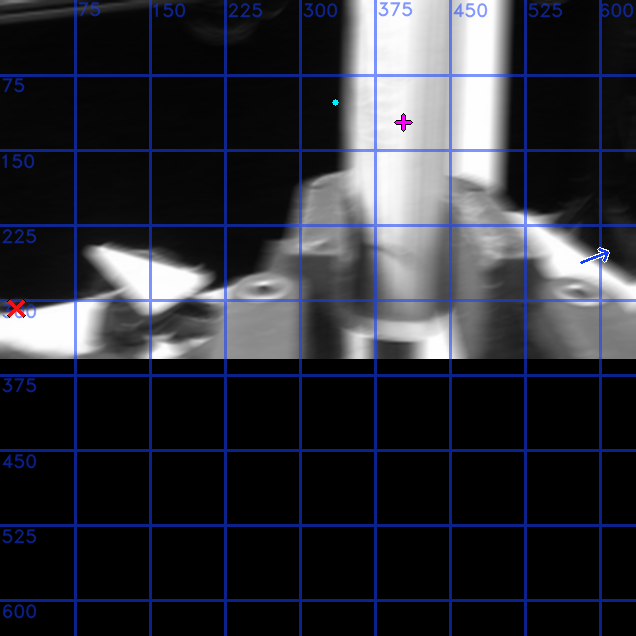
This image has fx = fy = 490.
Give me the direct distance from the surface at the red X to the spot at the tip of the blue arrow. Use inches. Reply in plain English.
Somewhere around 59.9in.
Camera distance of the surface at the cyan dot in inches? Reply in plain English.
The camera is 47.5in from the surface at the cyan dot.
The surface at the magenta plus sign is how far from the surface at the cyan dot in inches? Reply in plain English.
It comes to 44.6in.
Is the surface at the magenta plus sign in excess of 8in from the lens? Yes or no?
no
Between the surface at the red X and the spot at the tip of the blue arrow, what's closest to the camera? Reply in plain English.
The surface at the red X is the nearer one.
